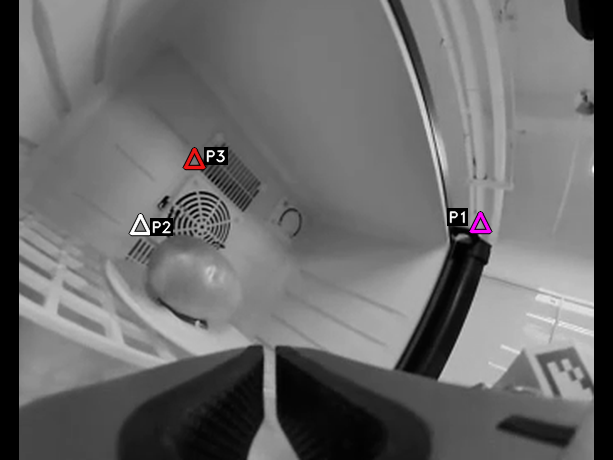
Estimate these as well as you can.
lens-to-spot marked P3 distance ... 261 mm
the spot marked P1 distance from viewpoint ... 2468 mm
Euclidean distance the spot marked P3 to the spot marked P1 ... 2969 mm
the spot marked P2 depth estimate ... 231 mm
